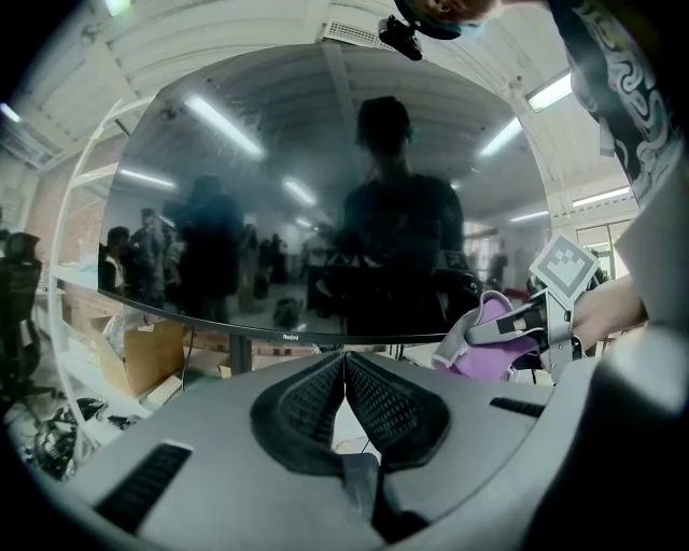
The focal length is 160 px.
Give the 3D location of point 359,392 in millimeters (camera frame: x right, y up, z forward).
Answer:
(9, -78, 89)

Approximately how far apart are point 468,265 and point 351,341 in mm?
242

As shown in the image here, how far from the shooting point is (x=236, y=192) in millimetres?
222

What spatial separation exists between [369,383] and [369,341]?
166 millimetres

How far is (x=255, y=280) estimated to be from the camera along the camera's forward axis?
227 mm

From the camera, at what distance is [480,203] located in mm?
246

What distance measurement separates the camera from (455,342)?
0.636 feet

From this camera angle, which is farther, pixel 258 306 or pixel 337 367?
pixel 258 306

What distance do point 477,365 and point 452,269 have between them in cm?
15.4

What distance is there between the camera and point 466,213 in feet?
0.808

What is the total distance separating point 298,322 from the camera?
0.231m

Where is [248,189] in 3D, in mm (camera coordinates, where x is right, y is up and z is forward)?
(-157, 132, 224)

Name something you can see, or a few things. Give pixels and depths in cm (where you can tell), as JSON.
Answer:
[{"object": "cloth", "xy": [483, 361], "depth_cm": 15.9}, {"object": "cardboard box", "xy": [151, 355]}]

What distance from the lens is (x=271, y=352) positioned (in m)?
1.062

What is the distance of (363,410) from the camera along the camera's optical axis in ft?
0.279

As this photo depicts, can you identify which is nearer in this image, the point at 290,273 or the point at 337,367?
the point at 337,367

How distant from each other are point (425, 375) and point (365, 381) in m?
0.035

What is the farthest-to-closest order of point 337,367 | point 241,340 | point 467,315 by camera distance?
point 241,340 > point 467,315 > point 337,367
